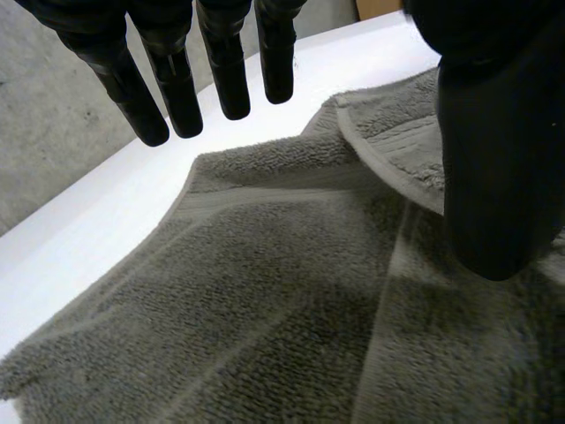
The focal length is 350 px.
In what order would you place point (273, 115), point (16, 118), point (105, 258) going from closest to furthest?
point (105, 258)
point (273, 115)
point (16, 118)

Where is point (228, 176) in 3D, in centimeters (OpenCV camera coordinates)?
(-4.8, -3.4, 30.3)

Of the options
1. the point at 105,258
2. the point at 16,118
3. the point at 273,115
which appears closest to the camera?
the point at 105,258

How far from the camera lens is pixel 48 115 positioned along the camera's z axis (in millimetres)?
541

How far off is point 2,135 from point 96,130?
0.437 feet

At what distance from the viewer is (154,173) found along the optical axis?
0.44 metres

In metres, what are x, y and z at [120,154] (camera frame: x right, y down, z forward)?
(-0.283, -0.106, 0.599)

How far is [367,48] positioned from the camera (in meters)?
0.50

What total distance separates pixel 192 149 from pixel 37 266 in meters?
0.22

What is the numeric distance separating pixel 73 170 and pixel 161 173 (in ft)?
0.80

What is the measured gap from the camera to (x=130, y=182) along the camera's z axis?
457 mm

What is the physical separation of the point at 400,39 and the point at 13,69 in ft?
1.83

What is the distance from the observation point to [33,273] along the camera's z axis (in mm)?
354

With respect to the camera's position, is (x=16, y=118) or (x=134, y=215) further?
(x=16, y=118)

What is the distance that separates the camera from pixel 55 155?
0.55 m

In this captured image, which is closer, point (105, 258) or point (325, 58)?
point (105, 258)

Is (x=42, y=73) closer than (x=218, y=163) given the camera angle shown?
No

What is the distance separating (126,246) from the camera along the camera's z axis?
314 mm

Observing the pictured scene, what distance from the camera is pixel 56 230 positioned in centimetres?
42.7

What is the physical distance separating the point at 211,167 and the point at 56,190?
38.7 cm

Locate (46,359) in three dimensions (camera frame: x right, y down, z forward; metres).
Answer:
(-0.129, 0.079, 0.187)

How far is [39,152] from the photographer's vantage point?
53.6 centimetres

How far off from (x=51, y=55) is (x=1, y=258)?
0.32 m
